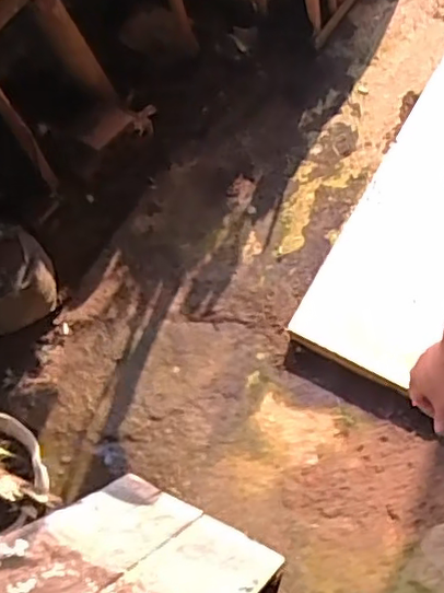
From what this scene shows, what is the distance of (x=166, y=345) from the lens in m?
1.547

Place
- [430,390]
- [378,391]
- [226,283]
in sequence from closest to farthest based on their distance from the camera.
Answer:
[430,390]
[378,391]
[226,283]

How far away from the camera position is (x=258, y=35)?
181.7cm

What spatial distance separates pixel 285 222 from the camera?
1585 mm

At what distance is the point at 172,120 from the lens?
1.740m

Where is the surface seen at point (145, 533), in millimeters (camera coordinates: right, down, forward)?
(-121, 400, 1240)

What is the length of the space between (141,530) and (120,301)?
552 mm

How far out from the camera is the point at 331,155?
161.6 centimetres

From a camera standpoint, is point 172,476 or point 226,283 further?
point 226,283

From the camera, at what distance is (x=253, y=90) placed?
1754 millimetres

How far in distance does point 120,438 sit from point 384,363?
1.924 feet

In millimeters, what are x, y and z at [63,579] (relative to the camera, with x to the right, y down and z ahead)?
(-212, 389, 1038)

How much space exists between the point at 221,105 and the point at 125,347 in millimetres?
692

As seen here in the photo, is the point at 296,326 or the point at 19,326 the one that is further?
the point at 19,326

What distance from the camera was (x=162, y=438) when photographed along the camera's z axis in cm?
147.3

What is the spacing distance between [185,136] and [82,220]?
34.3 centimetres

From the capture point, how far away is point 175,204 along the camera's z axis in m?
1.685

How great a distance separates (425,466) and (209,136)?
976mm

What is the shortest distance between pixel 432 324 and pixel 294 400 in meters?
0.348

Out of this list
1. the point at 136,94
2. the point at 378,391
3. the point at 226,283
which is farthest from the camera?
the point at 136,94

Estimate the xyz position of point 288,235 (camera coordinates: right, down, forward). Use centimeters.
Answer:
(16.1, -14.9, 156.6)

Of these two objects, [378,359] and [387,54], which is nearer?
[378,359]

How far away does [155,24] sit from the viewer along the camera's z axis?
1.665 m
